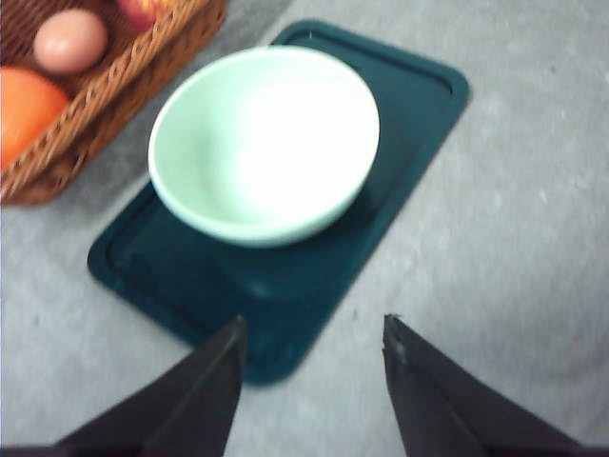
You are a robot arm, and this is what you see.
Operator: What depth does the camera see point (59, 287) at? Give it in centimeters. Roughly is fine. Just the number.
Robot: 29
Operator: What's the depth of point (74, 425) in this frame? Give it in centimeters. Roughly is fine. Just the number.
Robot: 25
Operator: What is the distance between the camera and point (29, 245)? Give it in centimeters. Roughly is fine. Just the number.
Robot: 31
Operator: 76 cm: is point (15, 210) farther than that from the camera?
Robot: No.
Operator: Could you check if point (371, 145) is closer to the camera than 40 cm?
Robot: Yes.
